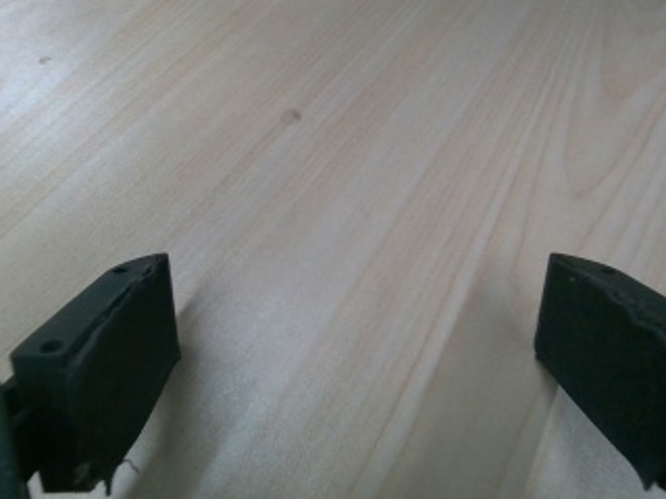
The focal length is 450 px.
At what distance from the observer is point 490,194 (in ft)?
0.41

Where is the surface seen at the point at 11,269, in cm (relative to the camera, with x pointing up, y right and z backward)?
(-0.5, -8.1, -10.9)

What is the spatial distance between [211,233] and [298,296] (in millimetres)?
29

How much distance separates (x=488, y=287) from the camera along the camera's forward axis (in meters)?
0.11

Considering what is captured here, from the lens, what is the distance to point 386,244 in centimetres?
11.7

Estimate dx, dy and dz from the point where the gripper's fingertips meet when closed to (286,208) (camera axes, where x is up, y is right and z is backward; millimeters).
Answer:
(18, -17, -7)

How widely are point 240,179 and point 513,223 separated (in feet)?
0.24

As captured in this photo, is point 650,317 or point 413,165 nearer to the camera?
point 650,317

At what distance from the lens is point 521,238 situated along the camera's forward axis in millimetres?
119

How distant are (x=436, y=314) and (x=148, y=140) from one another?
0.310ft

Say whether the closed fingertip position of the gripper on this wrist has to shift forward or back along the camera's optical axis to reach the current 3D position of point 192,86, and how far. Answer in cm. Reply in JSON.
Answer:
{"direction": "forward", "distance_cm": 2.7}

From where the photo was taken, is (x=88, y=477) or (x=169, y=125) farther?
(x=169, y=125)

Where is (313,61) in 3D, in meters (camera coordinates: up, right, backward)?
(0.062, -0.007, -0.149)

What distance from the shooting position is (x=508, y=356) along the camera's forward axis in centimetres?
10.3

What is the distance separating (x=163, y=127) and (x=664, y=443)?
135 mm

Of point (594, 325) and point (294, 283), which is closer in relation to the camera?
point (594, 325)

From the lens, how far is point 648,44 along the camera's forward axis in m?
0.16

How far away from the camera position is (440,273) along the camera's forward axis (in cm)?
11.3

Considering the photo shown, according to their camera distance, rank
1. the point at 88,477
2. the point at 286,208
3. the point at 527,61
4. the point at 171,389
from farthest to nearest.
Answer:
the point at 527,61 → the point at 286,208 → the point at 171,389 → the point at 88,477

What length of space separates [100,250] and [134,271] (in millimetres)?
42

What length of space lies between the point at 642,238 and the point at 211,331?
0.11m

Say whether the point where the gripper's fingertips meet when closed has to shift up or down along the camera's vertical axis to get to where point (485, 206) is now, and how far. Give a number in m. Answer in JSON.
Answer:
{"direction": "up", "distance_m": 0.019}

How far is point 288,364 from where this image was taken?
0.10 m

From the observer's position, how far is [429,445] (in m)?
0.09

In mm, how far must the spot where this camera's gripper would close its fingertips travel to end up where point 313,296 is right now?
11

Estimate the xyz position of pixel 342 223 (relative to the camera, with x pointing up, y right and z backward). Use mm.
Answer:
(7, 2, -119)

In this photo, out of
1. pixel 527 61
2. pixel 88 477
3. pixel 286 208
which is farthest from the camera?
pixel 527 61
